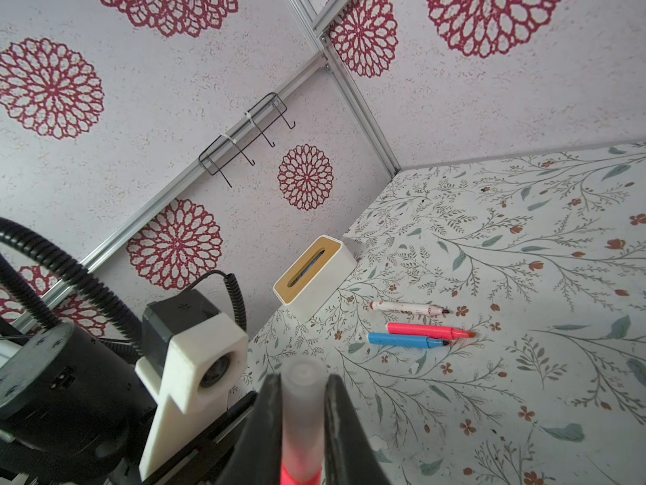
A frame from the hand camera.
Tool tip moves 20 inches along its heading. Still short of the blue pen near 384,339 afterwards? Write 1 for yes and 0 for no.
=> 0
Say how far the tool tip is from the white pen near 432,310. I need it in inches. Roughly is fine. Reply in plain English.
=> 14 inches in a straight line.
Estimate how far the blue pen near 384,339 sits to the left or right of the gripper tips. I need it in inches. Roughly is fine. Reply in plain English.
=> Maybe 5 inches right.
